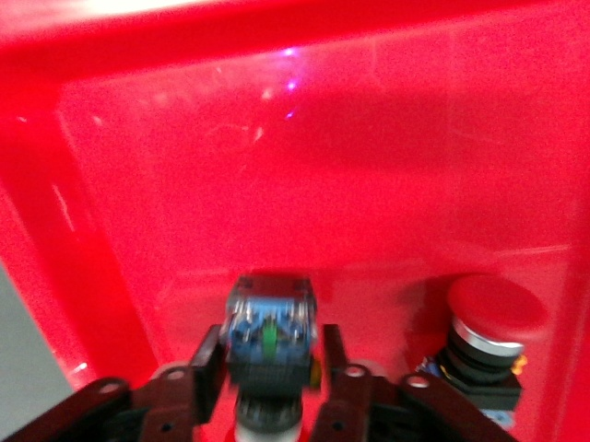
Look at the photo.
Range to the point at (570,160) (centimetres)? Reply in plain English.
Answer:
The camera sees the point at (570,160) at a depth of 14.1cm.
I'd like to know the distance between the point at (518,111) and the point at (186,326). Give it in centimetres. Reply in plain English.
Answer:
The segment joining the point at (518,111) and the point at (186,326) has a length of 17.4cm.
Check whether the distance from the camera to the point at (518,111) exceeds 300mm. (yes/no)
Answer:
No
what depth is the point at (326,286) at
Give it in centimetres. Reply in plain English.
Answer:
From where the picture was taken, the point at (326,286) is about 16.9cm away.
